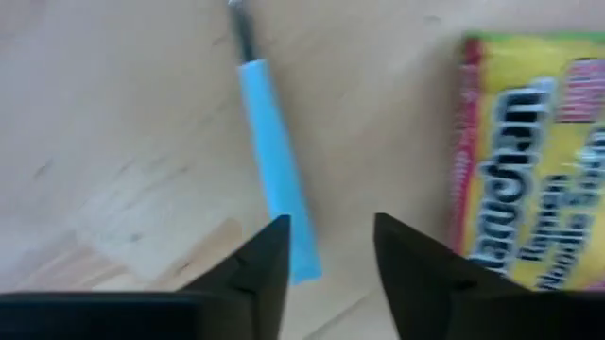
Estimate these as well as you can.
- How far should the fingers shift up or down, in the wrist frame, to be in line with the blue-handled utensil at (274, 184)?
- Approximately 0.014 m up.
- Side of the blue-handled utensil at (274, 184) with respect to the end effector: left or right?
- From what I can see, left.
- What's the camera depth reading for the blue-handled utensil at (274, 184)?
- About 0.110 m.
